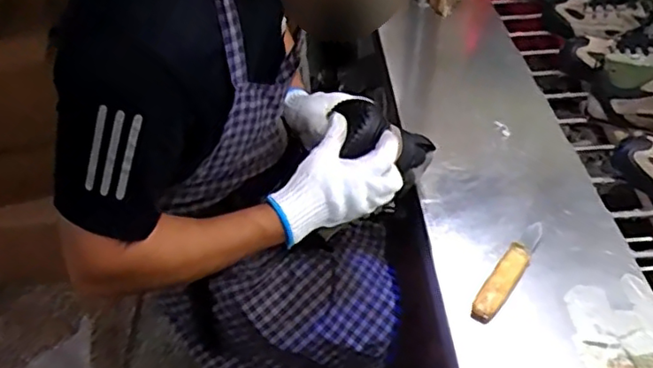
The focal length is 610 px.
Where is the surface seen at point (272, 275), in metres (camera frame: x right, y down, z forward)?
(-0.077, 0.131, 0.876)

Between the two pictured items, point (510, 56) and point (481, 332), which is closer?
point (481, 332)

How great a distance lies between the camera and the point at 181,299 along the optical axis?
2.918ft

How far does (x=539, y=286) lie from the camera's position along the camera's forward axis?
0.71 metres

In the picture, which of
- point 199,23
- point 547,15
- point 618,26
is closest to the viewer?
point 199,23

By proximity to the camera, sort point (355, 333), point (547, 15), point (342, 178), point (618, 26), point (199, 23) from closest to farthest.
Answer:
point (199, 23)
point (342, 178)
point (355, 333)
point (618, 26)
point (547, 15)

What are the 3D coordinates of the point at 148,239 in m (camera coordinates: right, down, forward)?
(-0.188, 0.058, 0.646)

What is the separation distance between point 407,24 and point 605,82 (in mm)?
504

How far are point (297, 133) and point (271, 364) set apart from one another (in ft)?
1.17

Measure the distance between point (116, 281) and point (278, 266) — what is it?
28.9cm

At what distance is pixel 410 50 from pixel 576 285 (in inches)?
32.16

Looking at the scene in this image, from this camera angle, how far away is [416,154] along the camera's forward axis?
808 millimetres

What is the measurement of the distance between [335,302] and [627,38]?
2.236 ft

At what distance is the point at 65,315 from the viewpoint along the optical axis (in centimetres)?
167.9

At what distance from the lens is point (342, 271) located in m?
0.89

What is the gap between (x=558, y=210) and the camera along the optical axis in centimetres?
81.1

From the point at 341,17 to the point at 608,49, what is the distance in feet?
2.12

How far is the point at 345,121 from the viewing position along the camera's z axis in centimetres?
77.3

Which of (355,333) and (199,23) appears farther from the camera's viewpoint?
(355,333)

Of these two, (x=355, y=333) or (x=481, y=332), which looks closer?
(x=481, y=332)

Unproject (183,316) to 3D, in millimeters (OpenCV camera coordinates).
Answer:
(-213, 197, 911)

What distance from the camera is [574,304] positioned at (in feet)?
2.28

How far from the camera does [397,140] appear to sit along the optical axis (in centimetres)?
75.2
